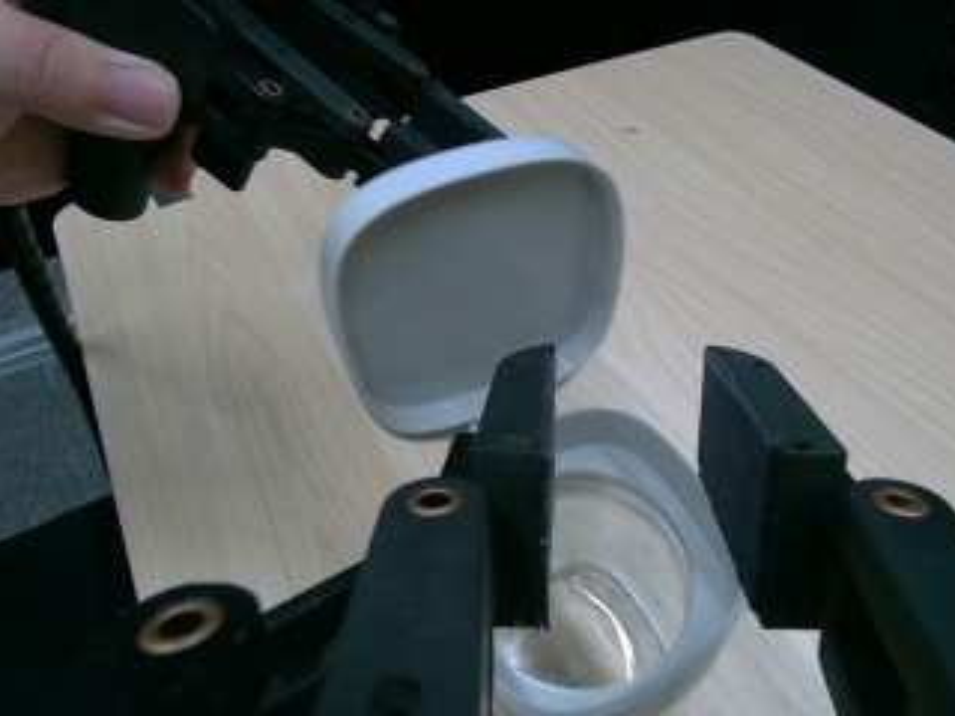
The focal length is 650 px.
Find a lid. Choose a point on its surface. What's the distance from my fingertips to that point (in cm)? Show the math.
Where the fingertips would meet: at (626, 395), depth ≈ 11.2 cm
Lid: at (473, 246), depth ≈ 15.1 cm
Ahead = object depth - fingertip depth = 15.1 - 11.2 = 3.9 cm
Right of the fingertips ≈ -3.3 cm
Down from the fingertips ≈ -3.2 cm
Straight-line distance = √(ahead² + right² + down²) = √(3.9² + (-3.3)² + (-3.2)²) = 6.0 cm
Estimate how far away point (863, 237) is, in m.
0.42
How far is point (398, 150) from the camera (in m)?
0.18
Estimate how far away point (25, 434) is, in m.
0.97
